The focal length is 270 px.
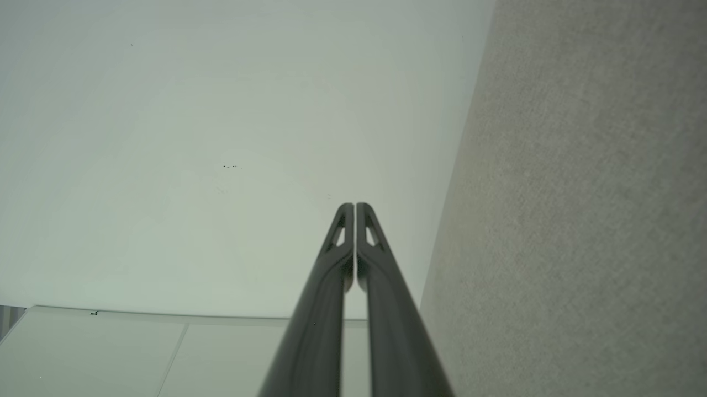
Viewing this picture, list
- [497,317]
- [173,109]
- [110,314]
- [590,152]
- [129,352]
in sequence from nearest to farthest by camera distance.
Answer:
[590,152] < [497,317] < [173,109] < [129,352] < [110,314]

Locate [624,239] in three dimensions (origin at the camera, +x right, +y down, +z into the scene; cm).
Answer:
(14.9, 2.4, 14.1)

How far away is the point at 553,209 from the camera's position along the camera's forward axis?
0.19m

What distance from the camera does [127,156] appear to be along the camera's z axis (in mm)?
694

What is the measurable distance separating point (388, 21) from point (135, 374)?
3.898 ft

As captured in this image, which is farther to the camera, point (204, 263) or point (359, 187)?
point (204, 263)

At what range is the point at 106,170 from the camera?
0.72m

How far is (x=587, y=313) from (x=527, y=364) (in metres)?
0.09

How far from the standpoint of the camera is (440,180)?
68.4cm

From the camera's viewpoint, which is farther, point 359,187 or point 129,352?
point 129,352

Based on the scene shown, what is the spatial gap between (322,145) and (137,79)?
433 millimetres

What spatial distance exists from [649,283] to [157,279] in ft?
4.17

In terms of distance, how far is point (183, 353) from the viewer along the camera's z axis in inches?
34.41

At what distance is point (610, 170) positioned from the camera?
5.87 inches

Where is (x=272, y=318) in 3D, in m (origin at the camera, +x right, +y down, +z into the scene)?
(-0.321, 0.499, 1.078)

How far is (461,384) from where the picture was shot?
35.6cm

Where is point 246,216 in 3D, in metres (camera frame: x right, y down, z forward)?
(-0.314, 0.064, 0.795)

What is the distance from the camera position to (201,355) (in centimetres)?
88.1

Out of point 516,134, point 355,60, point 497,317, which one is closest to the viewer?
point 516,134

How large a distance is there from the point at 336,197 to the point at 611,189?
2.018ft

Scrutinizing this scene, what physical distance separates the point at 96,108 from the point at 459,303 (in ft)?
2.88

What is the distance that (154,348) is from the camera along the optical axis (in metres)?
0.88

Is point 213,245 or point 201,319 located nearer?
point 213,245
